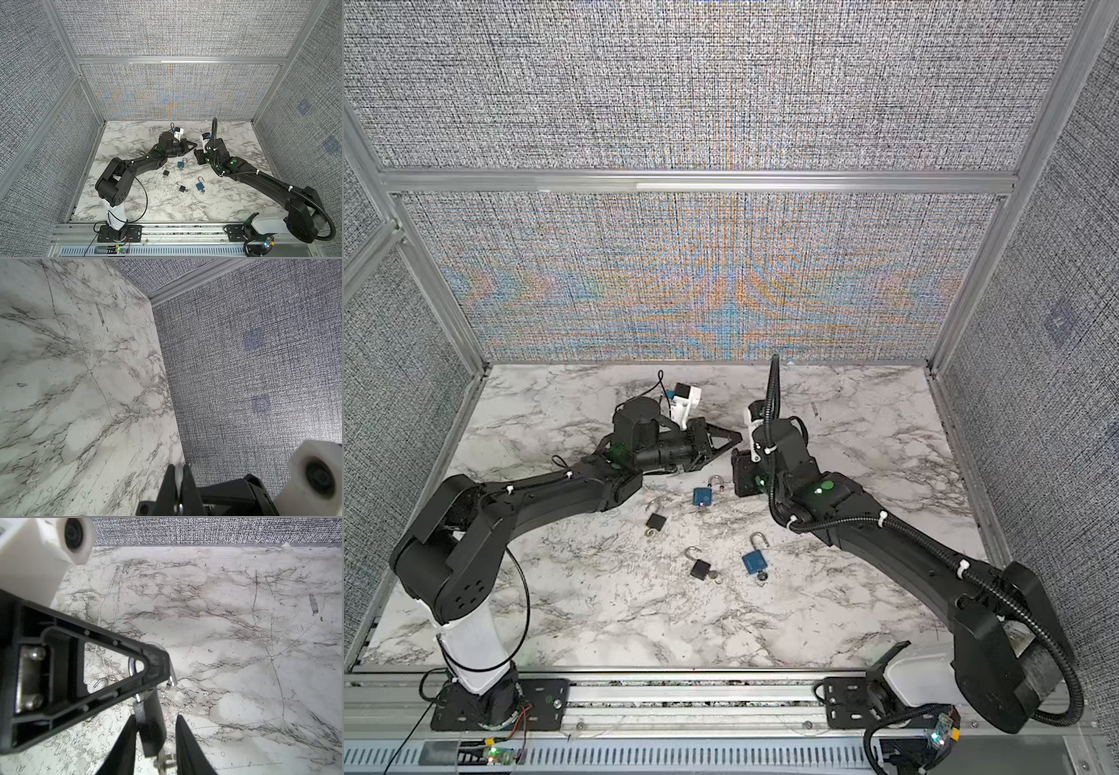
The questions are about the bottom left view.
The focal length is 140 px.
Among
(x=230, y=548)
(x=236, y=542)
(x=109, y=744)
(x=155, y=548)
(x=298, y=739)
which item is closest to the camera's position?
(x=298, y=739)

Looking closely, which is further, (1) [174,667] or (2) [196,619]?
(2) [196,619]

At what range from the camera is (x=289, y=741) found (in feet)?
0.736

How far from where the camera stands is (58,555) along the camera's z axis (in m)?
0.086

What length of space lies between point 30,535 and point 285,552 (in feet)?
1.511

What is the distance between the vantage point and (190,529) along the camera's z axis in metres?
0.412

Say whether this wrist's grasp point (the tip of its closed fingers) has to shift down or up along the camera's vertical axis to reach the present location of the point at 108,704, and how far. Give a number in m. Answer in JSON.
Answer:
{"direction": "up", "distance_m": 0.019}

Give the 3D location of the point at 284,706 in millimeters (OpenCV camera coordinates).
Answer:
(171, 85, 240)

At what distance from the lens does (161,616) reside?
0.336m

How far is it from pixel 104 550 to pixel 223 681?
21.48 inches

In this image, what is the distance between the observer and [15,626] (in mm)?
58

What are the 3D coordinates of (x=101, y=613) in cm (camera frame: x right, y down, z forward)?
(-18.9, -8.3, 36.9)

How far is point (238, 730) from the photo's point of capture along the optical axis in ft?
0.775

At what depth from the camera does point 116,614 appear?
361mm

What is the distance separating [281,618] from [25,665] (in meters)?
0.364

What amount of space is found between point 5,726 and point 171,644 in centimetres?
26.3

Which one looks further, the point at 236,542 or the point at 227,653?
the point at 236,542

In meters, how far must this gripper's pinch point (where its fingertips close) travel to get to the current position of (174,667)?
0.192

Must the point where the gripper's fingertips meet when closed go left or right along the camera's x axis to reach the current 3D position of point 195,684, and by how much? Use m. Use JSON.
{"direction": "right", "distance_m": 0.055}

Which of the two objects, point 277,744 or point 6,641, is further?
point 277,744

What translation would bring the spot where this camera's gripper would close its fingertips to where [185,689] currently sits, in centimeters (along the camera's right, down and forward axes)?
(3.5, 2.6, 17.3)

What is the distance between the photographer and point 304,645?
0.269 m

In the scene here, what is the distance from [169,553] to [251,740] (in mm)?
447

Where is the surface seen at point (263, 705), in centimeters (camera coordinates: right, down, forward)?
(14.3, 8.6, 24.4)

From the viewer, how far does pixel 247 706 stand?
0.809 ft

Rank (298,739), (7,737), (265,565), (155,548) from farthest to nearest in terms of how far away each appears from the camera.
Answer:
(155,548) > (265,565) > (298,739) > (7,737)

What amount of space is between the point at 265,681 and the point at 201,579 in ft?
0.813
